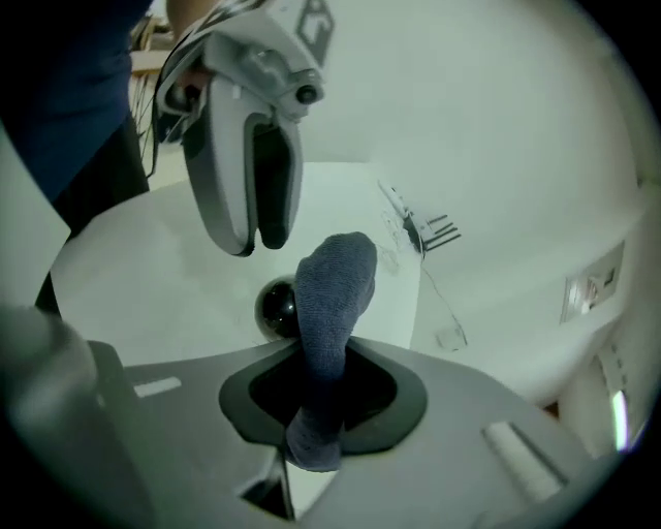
how far point <390, 335> from point <196, 249>
In centimeters, please. Roughly is fine. Tell me briefly.
The segment joining point <390, 335> and point <196, 249> has a length of 43 cm.
Could you estimate how much farther point <354, 223> is from the camera than the dark blue cloth seen at <333, 296>? In centimeters, please. Roughly is fine. Tell me briefly.
Relative to the dark blue cloth seen at <333, 296>, point <354, 223> is further back by 35 cm.
distance from camera to point <410, 281>? In centimeters, please. Roughly is fine. Tell me briefly.
Point <410, 281> lies at roughly 55 cm from the camera.
Guess how far point <242, 299> is from the lens. In centimeters, please. Roughly is fine. Tell me briefly.
Point <242, 299> is at a depth of 19 cm.
I'd like to know which is nearer the camera: point <248, 151> or point <372, 151>. Tell me briefly.
Looking at point <248, 151> and point <372, 151>, what sits nearer the lens is point <248, 151>.
which is deeper point <390, 335> or point <196, 249>
Tell me briefly.
Of point <390, 335> and point <196, 249>, the one sitting further away is point <390, 335>.
